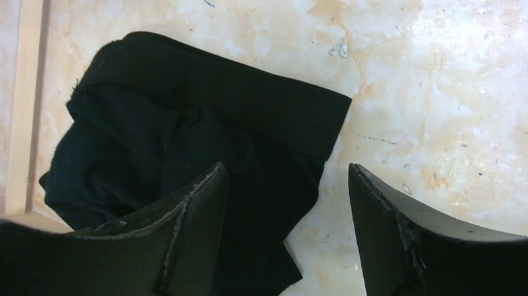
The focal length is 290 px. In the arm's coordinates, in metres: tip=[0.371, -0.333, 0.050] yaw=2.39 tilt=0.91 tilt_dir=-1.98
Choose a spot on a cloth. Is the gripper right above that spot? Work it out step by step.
Cloth: at (177, 111)
Spot straight below the gripper: (303, 166)
Gap right in the image ≈ -0.063 m
Gap up in the image ≈ 0.032 m
Image right, in the arm's axes = (cos(yaw), sin(yaw)) = (cos(2.39), sin(2.39)) = (-0.731, 0.683)
Image up, in the arm's axes = (-sin(yaw), cos(yaw)) = (-0.683, -0.731)
Move = gap right * image right + gap up * image up = -0.063 * (-0.731, 0.683) + 0.032 * (-0.683, -0.731) = (0.024, -0.066) m
Goal = tip + move = (0.371, -0.333) + (0.024, -0.066) = (0.395, -0.399) m
Distance to move = sqrt(0.024^2 + (-0.066)^2) = 0.070 m
Lined up (within 0.02 m)? 0.070 >= 0.02, so no
